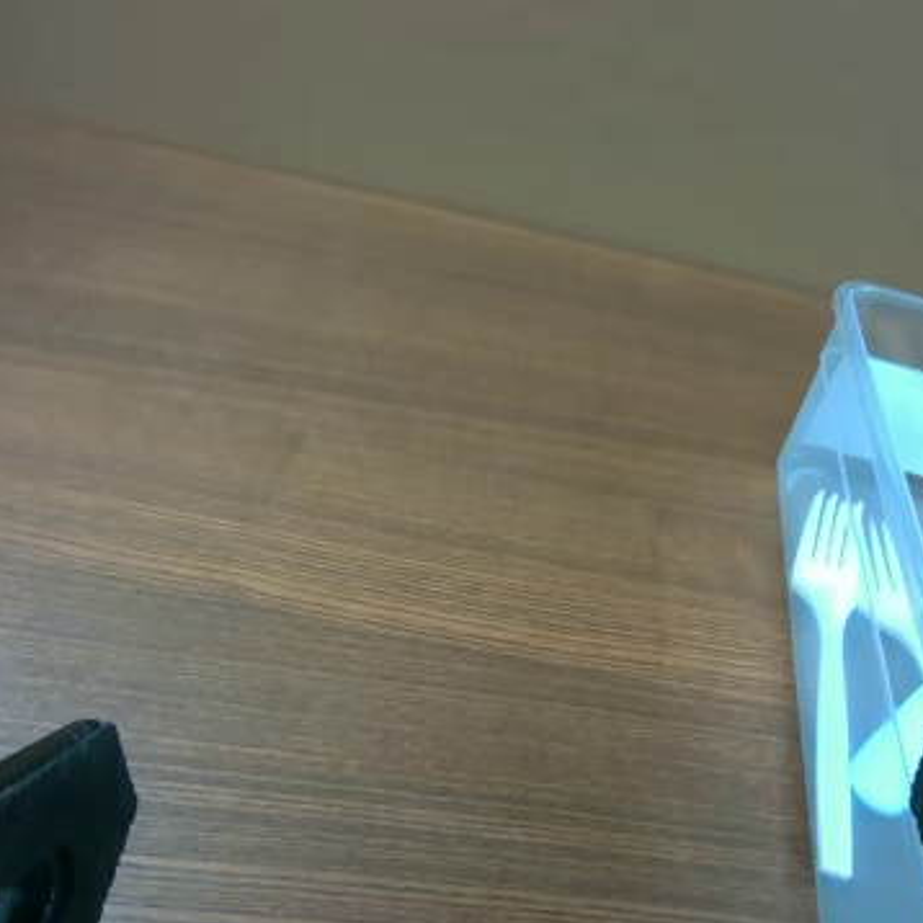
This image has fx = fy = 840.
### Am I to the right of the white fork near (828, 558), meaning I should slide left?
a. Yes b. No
b.

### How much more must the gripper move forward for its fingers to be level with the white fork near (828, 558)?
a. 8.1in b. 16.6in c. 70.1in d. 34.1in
a.

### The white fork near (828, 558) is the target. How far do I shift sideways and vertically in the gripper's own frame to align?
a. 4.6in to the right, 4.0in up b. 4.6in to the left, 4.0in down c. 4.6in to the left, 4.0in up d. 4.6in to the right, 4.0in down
d.

